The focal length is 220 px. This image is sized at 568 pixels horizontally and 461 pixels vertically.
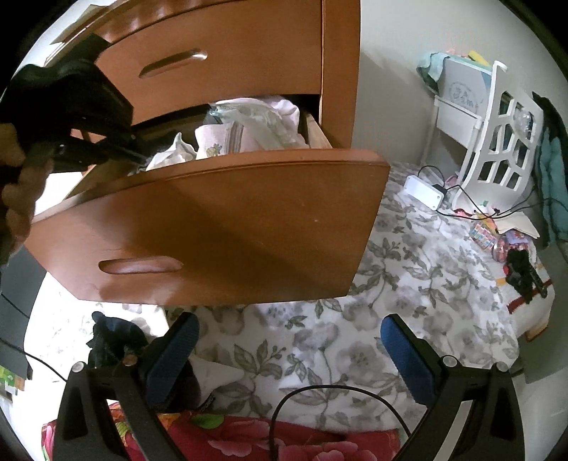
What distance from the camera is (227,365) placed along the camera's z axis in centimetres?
27.7

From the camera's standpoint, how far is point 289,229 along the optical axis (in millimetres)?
138

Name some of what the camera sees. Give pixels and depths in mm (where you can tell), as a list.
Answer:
- floral bedding (408, 284): 353 mm
- white box (424, 192): 487 mm
- black cable (320, 387)
- open wooden drawer (220, 227): 132 mm
- white rack (501, 135)
- dark garment (114, 337): 164 mm

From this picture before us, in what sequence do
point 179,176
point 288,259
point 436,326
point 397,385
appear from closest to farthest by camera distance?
point 179,176
point 288,259
point 397,385
point 436,326

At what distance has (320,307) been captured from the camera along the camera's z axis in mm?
335

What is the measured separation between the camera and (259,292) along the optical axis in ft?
0.636

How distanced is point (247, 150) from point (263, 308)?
0.775ft

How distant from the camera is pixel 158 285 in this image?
18.0 cm

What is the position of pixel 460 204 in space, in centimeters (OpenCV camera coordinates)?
(50.8, -13.3, 47.9)

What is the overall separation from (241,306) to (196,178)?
269 mm

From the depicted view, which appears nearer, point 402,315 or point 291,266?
point 291,266

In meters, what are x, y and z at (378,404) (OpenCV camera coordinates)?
(0.126, 0.213, 0.227)

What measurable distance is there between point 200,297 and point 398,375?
291mm

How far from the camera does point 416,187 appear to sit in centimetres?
50.2

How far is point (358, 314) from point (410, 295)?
4.30 inches

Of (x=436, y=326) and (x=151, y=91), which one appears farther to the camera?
(x=436, y=326)

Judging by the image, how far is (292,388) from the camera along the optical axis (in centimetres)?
25.6

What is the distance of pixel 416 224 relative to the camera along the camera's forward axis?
0.452 m
